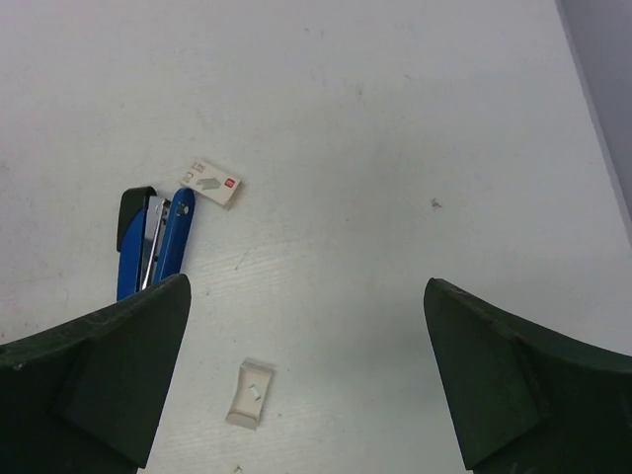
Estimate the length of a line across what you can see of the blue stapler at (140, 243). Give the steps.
Physical size ≈ 6.1 cm
Edge pixels: (116, 243), (184, 245)
Size in pixels = √((184 − 116)² + (245 − 243)²) = 68 px
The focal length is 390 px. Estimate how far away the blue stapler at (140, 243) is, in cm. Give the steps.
Depth = focal length × physical size / size in pixels = 390 × 6.1 / 68 = 35.0 cm
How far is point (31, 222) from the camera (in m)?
0.387
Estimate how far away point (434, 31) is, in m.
0.417
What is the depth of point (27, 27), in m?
0.417
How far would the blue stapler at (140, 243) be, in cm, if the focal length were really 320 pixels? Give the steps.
Depth = focal length × physical size / size in pixels = 320 × 6.1 / 68 = 28.7 cm
